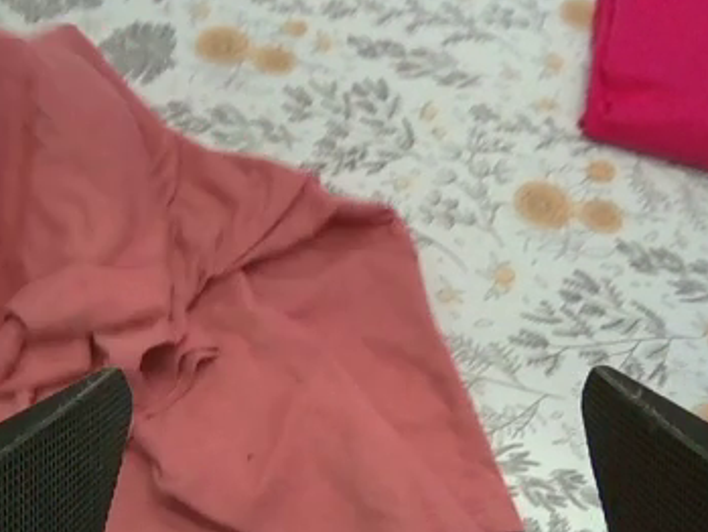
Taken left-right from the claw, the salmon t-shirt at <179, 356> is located 0.099 m to the left.
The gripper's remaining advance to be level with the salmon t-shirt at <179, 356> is 0.167 m.
